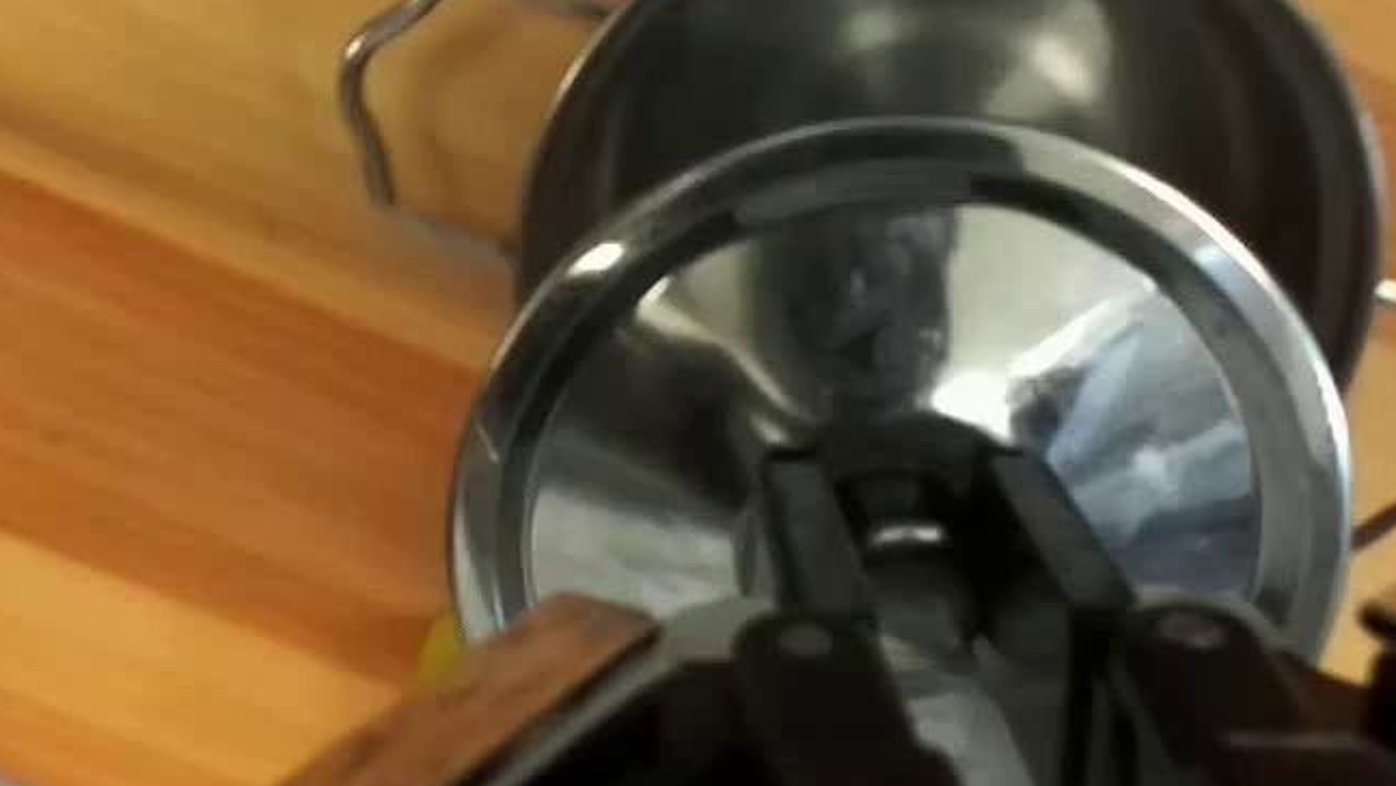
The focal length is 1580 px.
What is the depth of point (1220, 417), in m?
0.174
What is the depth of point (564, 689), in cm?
11.6
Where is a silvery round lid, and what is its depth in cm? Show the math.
Location: (874, 275)
Opposite edges: (488, 376), (1334, 386)
Size in pixels = sqrt((1334 - 488)**2 + (386 - 376)**2) = 846 px
Physical size ~ 9.2 cm
Distance = focal length * physical size / size in pixels = 1580 * 9.2 / 846 = 17.2 cm
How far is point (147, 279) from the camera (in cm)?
23.2
